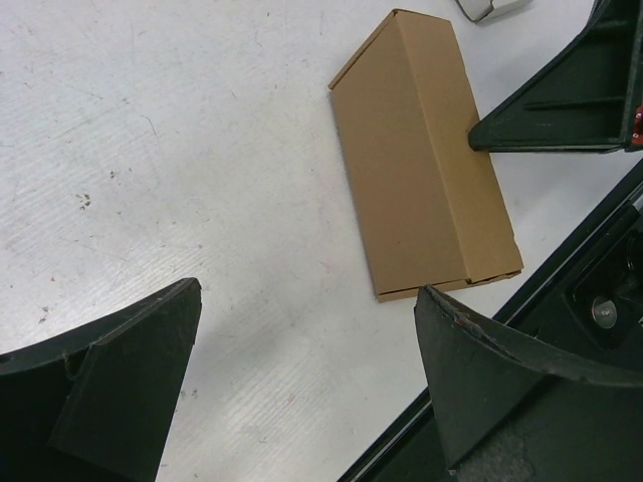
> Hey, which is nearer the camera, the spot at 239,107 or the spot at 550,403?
spot at 550,403
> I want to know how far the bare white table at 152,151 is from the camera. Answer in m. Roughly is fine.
0.29
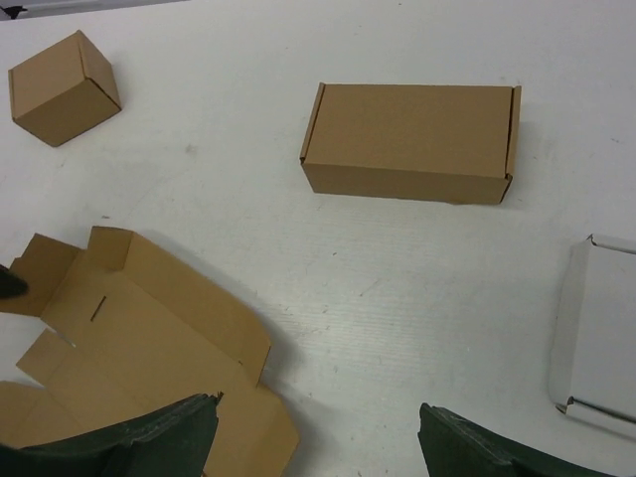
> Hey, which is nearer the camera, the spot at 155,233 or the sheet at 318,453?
sheet at 318,453
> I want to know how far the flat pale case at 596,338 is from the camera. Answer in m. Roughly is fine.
0.26
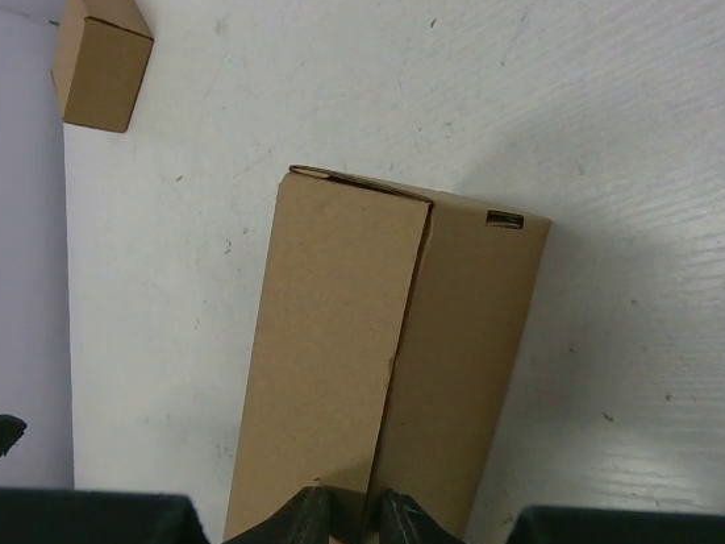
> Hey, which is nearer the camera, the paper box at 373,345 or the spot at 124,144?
paper box at 373,345
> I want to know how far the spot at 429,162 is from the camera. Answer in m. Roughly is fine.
0.23
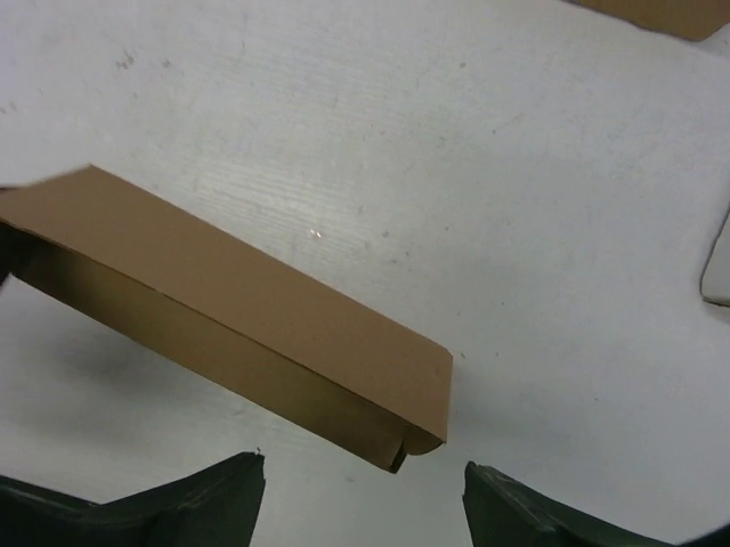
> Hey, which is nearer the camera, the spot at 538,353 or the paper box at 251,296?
paper box at 251,296
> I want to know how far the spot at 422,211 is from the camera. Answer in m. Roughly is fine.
0.28
